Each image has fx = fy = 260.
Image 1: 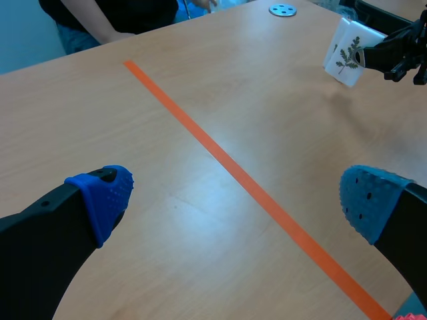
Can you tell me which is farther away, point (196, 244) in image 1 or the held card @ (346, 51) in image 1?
the held card @ (346, 51) in image 1
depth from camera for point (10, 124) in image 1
16.0 inches
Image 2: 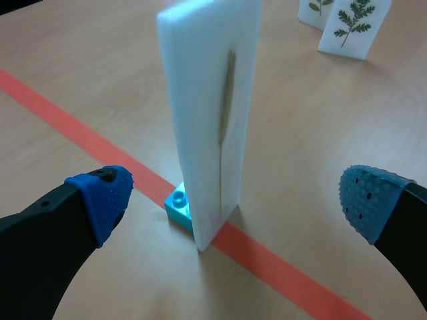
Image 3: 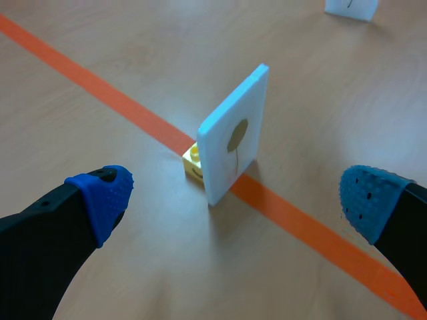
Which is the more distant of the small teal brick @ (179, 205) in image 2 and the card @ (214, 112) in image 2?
the small teal brick
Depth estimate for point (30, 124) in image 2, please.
9.0 inches
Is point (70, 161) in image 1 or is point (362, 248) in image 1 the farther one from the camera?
point (70, 161) in image 1
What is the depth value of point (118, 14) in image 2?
13.8 inches
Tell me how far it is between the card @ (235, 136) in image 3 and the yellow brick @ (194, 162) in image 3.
1.8 inches
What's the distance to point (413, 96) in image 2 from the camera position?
10.2 inches
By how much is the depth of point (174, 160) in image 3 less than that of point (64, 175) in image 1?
6.1 inches
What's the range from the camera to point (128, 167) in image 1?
14.4 inches
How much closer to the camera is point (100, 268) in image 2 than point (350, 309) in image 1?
4.2 inches
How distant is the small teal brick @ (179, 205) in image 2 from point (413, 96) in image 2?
10.1 inches
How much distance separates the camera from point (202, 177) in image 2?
4.5 inches
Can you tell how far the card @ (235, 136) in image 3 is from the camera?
5.8 inches
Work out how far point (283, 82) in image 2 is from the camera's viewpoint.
10.6 inches
